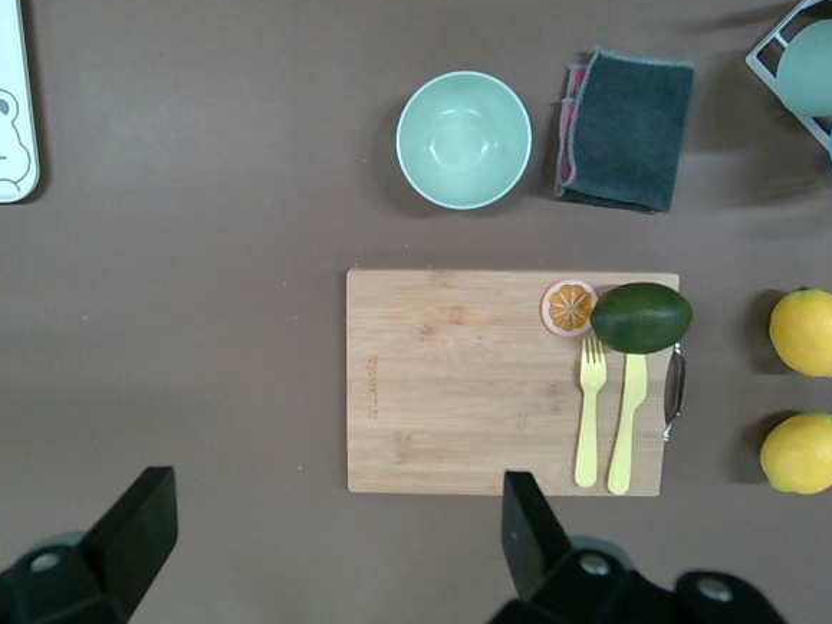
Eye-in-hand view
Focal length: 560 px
Can you tell me the distance from the gripper's fingers to the orange slice? Answer: The fingertips are 17.0 inches from the orange slice.
Determine the left-right offset of the wooden cutting board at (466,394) from the fingertips. Answer: Estimate: 4.0 inches right.
Tell me how far the end effector's fingertips are from the green bowl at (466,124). Answer: 17.0 inches away.
how far forward must the claw go to be level with the wooden cutting board Answer: Around 15.6 inches to go.
